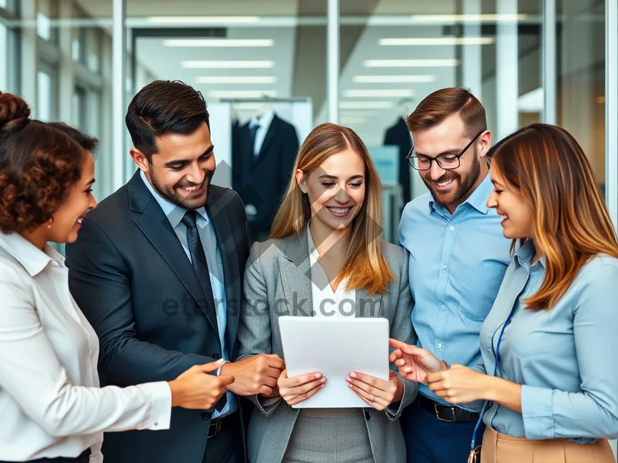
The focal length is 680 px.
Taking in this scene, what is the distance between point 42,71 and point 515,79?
353cm

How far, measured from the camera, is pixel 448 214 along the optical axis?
2.35 m

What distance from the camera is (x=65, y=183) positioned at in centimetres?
159

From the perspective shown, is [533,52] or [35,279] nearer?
[35,279]

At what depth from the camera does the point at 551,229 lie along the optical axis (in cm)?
175

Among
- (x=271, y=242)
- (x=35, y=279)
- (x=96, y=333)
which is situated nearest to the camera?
(x=35, y=279)

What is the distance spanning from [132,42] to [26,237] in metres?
3.52

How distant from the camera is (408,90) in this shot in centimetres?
499

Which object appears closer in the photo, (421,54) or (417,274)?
(417,274)

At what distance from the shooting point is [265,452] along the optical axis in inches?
83.3

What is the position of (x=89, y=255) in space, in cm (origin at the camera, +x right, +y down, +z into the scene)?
(-68, 7, 209)

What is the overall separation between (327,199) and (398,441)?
32.1 inches

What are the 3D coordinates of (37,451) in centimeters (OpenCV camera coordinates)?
(-63, 51, 155)

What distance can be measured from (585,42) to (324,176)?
9.66ft

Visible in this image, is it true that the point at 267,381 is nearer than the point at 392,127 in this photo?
Yes

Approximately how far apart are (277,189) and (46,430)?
11.2ft

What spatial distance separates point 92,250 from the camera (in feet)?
6.87

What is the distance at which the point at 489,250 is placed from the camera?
2249mm

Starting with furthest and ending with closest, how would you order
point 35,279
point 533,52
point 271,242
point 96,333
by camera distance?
point 533,52 > point 271,242 > point 96,333 > point 35,279

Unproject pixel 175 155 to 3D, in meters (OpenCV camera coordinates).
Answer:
(-0.42, -0.24, 2.14)

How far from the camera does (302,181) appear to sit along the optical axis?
7.52 ft

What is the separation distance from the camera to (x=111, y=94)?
16.4 ft

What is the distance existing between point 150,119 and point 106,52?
2937mm
